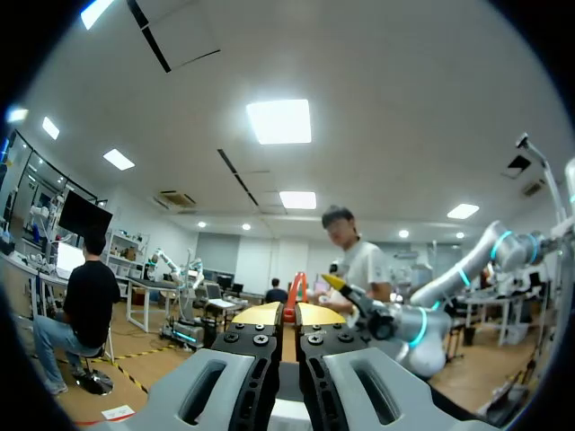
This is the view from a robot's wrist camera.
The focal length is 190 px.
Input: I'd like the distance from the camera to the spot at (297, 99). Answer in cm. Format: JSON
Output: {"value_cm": 148.2}
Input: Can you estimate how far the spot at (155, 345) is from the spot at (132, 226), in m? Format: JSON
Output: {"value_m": 3.273}
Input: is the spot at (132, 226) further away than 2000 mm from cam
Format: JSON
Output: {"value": true}
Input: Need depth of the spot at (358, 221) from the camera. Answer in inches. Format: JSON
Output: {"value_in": 157.7}
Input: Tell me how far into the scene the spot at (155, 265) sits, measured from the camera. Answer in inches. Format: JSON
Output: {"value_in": 88.7}
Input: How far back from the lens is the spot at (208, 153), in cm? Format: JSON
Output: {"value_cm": 229.4}
